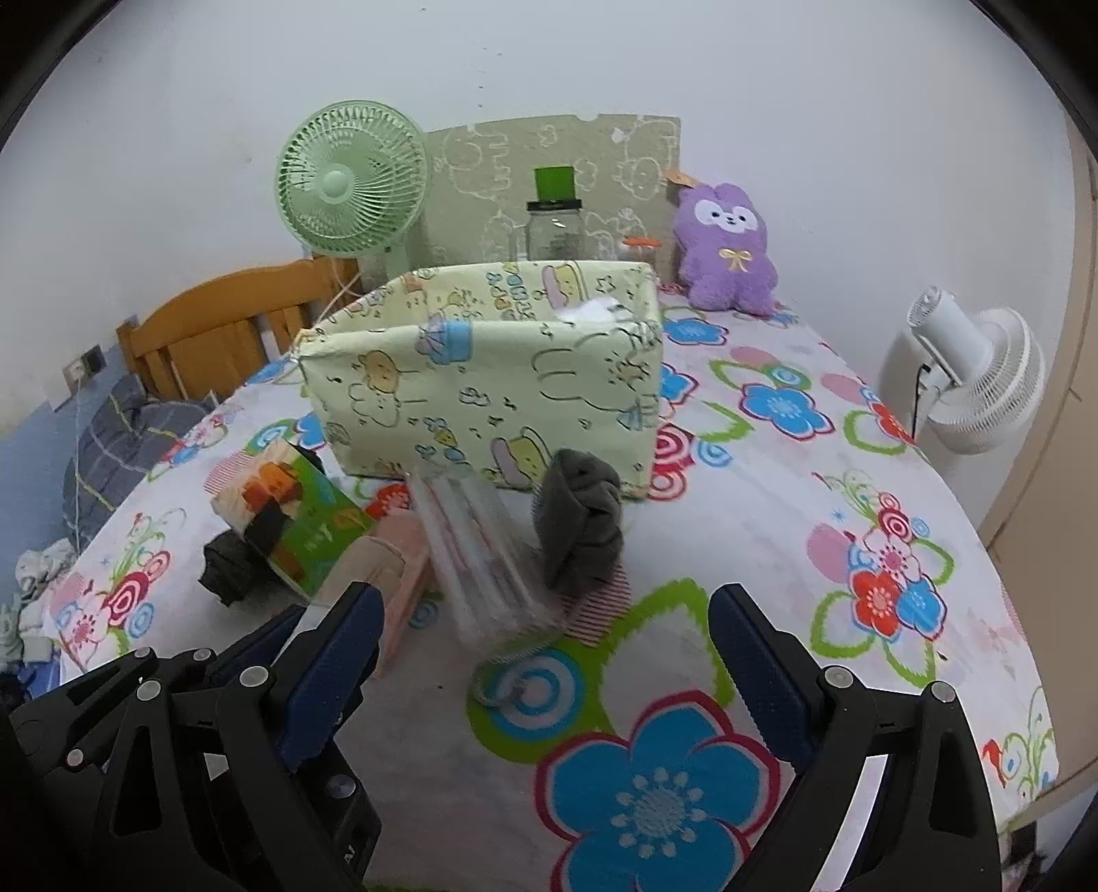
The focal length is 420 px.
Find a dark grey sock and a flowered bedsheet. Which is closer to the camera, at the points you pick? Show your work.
Dark grey sock: pixel (577, 506), depth ≈ 15.4 cm
Flowered bedsheet: pixel (631, 772), depth ≈ 11.7 cm
Compare the depths: 11.7 < 15.4
Closer: flowered bedsheet
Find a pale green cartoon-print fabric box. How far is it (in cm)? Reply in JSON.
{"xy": [451, 364], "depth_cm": 19.1}
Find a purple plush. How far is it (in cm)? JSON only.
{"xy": [726, 267], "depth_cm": 45.8}
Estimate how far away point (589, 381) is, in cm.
18.5
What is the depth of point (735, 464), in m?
0.243
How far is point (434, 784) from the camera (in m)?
0.116
